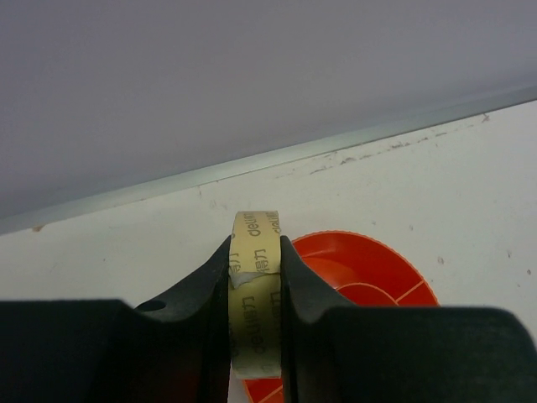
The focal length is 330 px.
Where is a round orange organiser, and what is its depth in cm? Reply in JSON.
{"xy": [366, 270], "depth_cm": 25.4}
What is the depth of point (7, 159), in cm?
25.2
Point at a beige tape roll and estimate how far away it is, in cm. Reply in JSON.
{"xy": [254, 249], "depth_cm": 11.8}
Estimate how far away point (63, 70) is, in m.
0.20
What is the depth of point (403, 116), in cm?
43.5
